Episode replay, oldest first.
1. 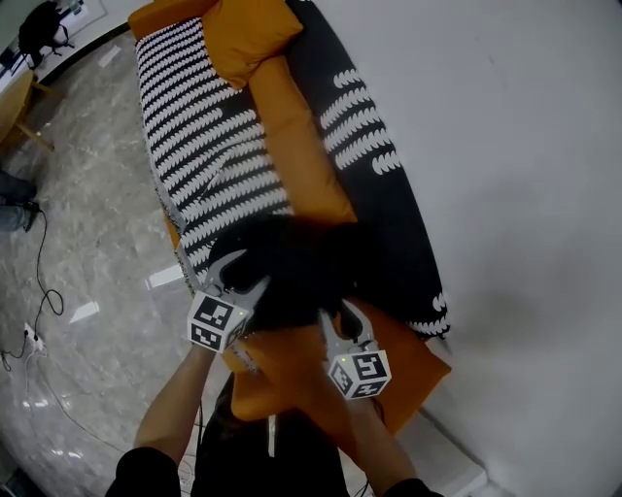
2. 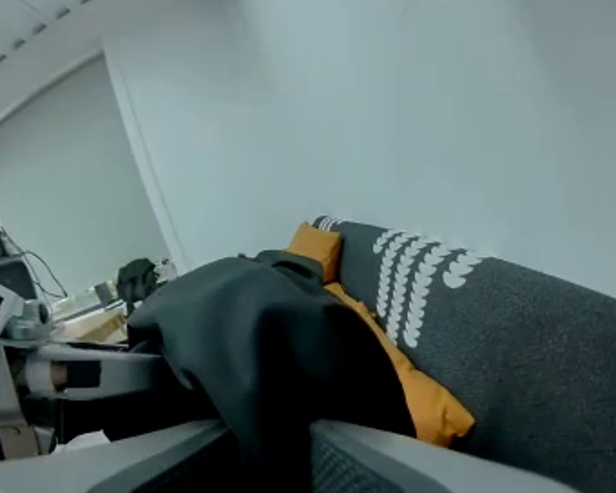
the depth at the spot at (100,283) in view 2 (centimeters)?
198
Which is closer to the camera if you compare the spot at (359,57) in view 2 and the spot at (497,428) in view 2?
spot at (497,428) in view 2
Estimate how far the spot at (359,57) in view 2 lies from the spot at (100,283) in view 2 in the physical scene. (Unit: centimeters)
249
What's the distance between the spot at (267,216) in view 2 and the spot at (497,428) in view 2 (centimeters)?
185
